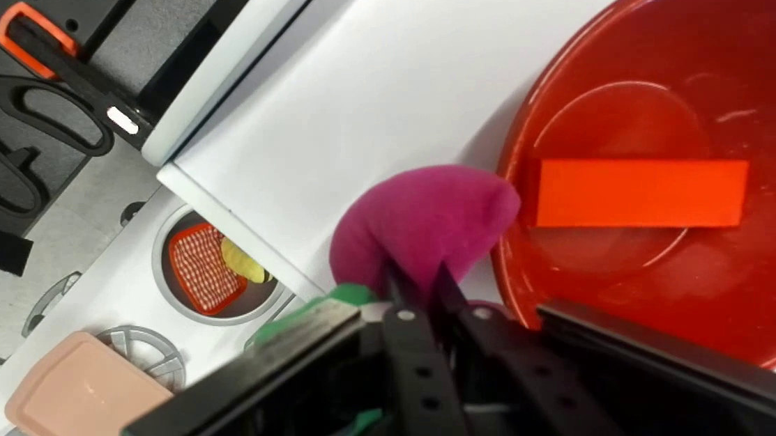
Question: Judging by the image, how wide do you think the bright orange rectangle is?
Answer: 2.6cm

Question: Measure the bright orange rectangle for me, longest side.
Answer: 8.1cm

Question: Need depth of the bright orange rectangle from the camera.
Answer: 19.3cm

